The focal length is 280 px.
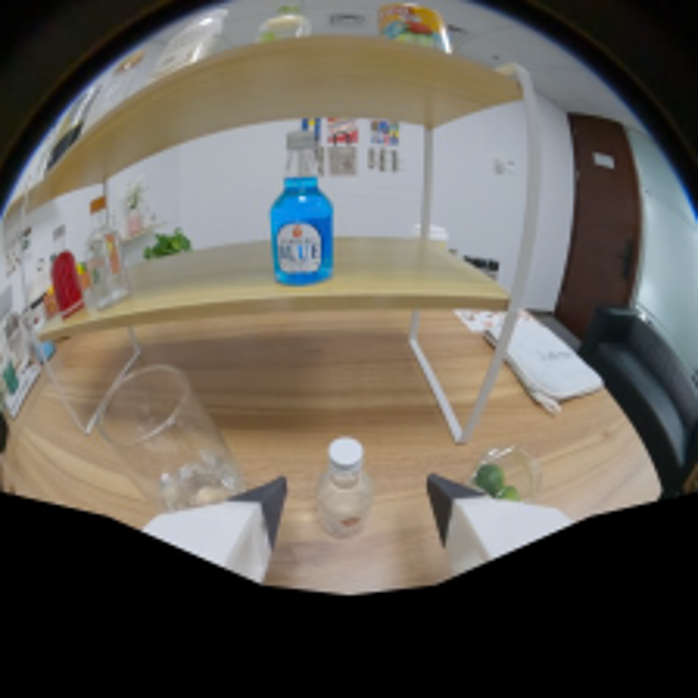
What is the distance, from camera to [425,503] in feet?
0.652

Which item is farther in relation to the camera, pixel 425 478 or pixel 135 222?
pixel 135 222

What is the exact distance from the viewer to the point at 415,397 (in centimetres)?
31.1

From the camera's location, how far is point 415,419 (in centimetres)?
28.2

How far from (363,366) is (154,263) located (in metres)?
0.318

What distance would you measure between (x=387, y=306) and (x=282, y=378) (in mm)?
215

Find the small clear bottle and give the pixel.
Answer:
(344,487)

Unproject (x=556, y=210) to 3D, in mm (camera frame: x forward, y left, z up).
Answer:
(1718, -1966, 1338)

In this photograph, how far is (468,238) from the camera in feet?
6.239

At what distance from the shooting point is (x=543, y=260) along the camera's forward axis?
2.006m

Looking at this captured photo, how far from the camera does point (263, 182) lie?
5.132 ft

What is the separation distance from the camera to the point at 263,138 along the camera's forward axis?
1370 mm

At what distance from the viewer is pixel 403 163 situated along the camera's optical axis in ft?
5.115

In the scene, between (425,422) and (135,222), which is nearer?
(425,422)

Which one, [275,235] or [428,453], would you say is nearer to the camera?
[275,235]

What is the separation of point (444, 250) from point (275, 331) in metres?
0.287

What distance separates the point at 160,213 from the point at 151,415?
1.908 meters

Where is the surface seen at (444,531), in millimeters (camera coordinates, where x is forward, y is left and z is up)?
(94, -41, -79)
